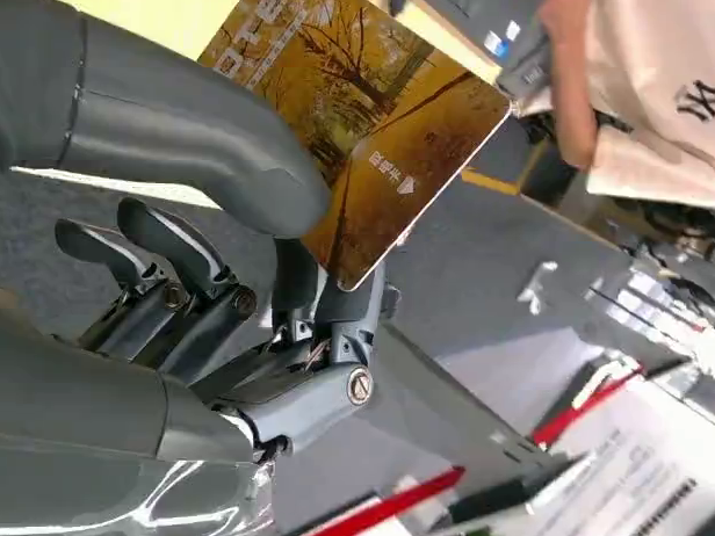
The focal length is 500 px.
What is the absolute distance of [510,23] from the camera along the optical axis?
0.578m

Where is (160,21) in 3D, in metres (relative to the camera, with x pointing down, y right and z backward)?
(-0.171, -0.136, -0.339)

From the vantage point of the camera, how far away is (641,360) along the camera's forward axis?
3172 mm

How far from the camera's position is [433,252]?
2509mm

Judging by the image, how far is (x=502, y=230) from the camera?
9.356ft

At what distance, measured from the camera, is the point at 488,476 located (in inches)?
51.42

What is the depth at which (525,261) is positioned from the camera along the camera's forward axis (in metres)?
3.341

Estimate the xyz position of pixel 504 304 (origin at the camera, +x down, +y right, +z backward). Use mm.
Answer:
(256, 1011, -3563)

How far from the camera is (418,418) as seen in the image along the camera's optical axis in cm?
143.2

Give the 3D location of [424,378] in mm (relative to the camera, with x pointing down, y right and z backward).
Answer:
(331, 195, -1509)

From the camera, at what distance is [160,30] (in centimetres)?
34.2

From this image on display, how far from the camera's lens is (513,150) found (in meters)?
2.450
